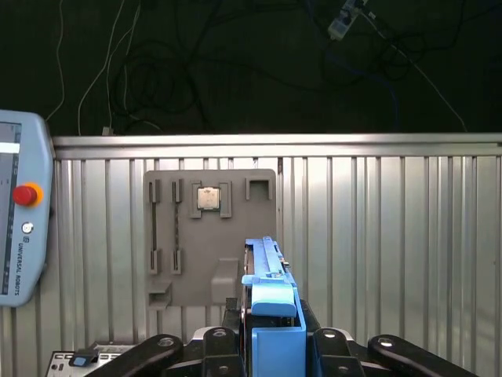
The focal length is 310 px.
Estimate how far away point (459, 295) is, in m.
0.512
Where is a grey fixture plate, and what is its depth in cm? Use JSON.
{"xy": [184, 259], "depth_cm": 49.3}
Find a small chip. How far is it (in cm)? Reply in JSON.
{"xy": [208, 199], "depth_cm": 48.2}
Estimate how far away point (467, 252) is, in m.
0.512
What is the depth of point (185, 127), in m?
1.342
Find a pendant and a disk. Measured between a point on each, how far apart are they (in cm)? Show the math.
Pendant: pixel (20, 228), depth ≈ 46.5 cm
Disk: pixel (271, 295), depth ≈ 12.5 cm
Difference in the image plane ≈ 35.9 cm
Depth difference = 46.5 − 12.5 = 34.0 cm
Straight-line distance = √(difference in the image plane² + depth difference²) = √(35.9² + 34.0²) = 49.4 cm
